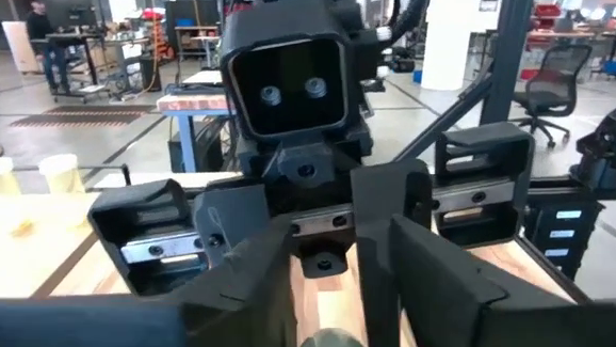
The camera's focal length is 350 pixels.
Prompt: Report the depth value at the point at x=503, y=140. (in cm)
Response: It's roughly 15.0 centimeters from the lens.

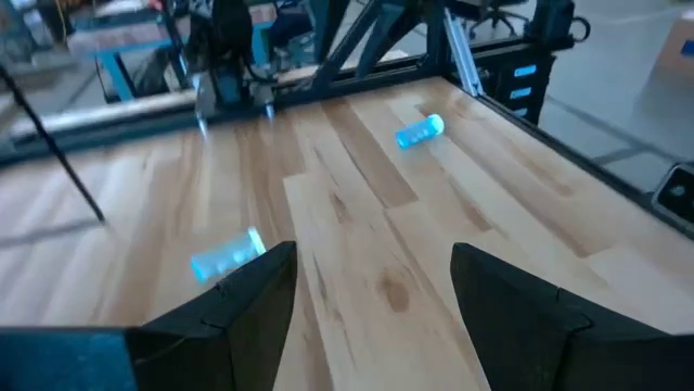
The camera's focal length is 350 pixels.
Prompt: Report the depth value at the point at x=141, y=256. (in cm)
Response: It's roughly 34.3 centimeters from the lens.

